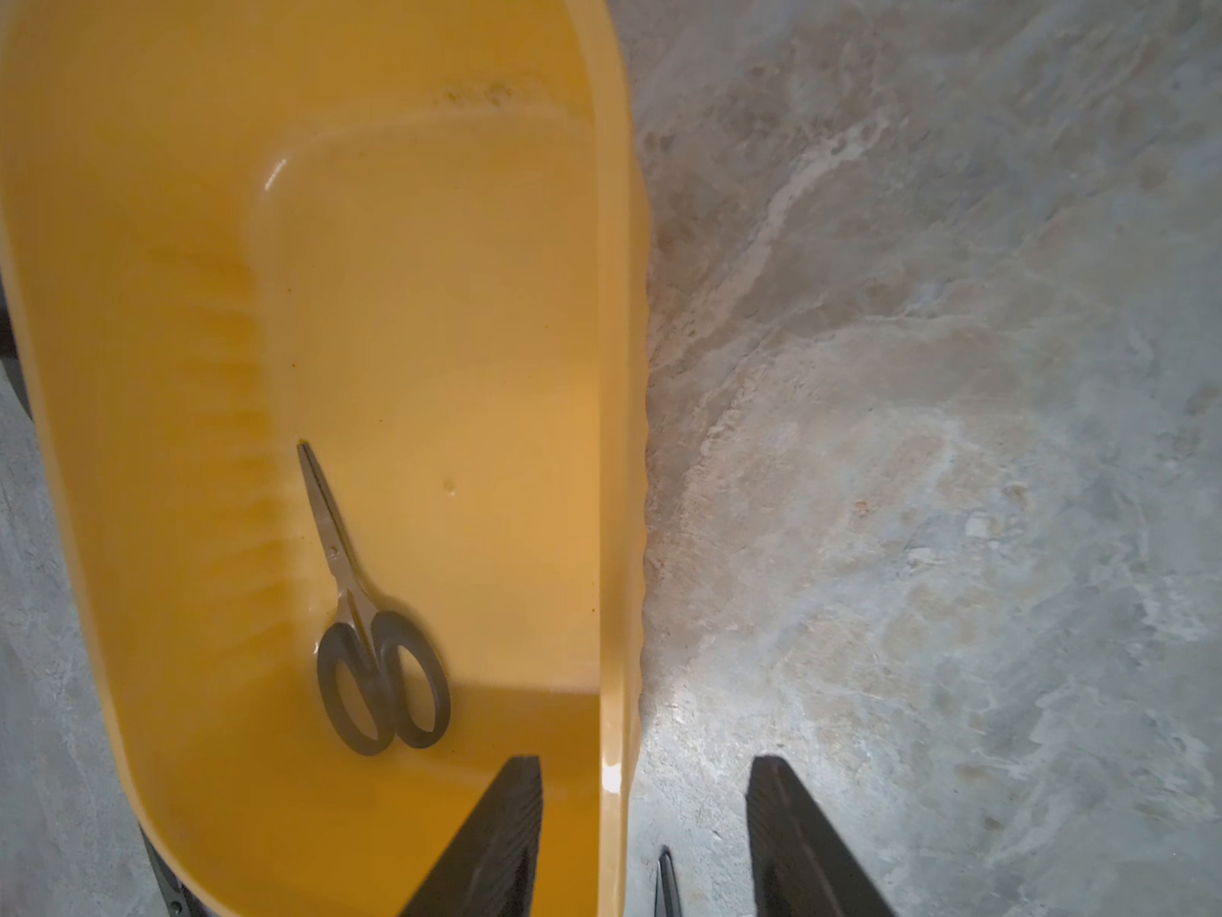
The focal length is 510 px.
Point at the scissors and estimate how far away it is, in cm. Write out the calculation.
Location: (362, 644)
Edges: (309, 444), (398, 735)
Size in the image = √((398 - 309)² + (735 - 444)²) = 304 px
Physical size ≈ 11.4 cm
Depth = focal length · physical size / size in the image = 510 · 11.4 / 304 = 19.1 cm
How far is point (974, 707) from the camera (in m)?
0.157
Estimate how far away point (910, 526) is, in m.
0.151
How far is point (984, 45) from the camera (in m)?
0.125
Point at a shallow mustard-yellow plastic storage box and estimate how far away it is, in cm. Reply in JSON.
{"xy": [321, 224], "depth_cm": 17.8}
